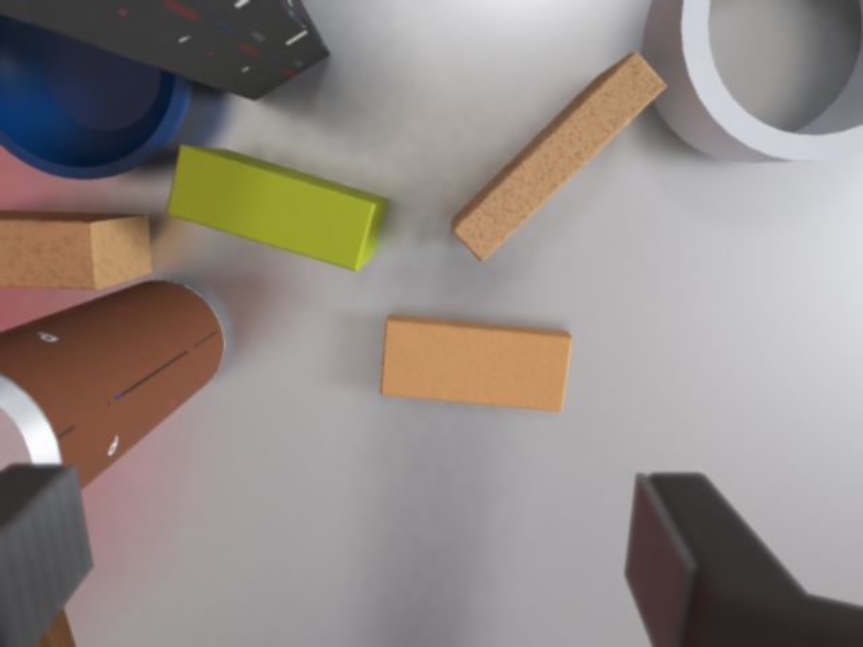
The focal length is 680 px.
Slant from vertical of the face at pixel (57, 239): 90 deg
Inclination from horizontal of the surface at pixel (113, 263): 90 deg
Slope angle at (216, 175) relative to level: 0 deg
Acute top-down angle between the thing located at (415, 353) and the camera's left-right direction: 5 deg
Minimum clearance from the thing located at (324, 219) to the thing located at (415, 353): 1.0 inches
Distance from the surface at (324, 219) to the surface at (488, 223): 2.3 inches
